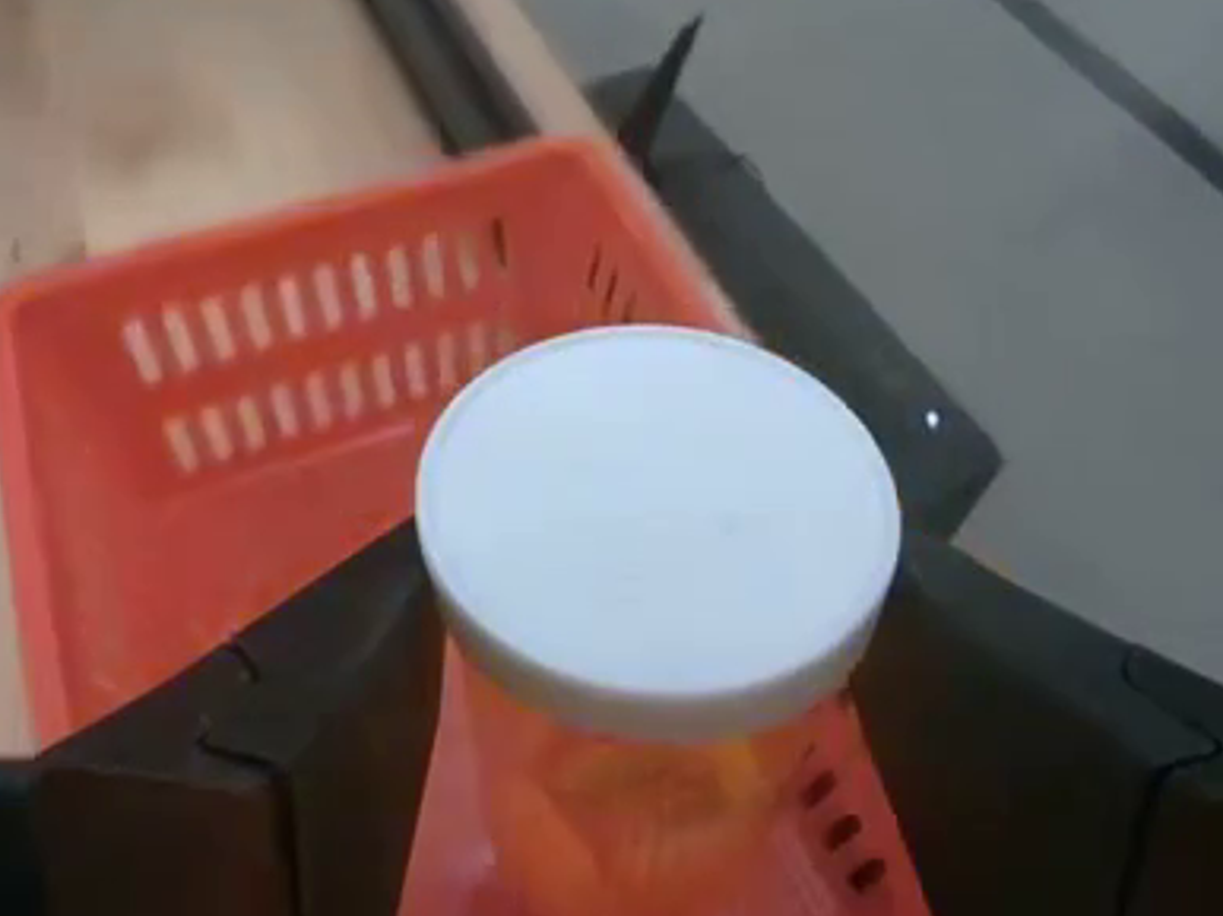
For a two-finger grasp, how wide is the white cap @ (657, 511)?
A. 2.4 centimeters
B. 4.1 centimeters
B
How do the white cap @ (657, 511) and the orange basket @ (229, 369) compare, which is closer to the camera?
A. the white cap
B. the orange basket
A
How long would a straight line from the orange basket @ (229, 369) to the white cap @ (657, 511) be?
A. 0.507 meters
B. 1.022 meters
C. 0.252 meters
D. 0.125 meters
D
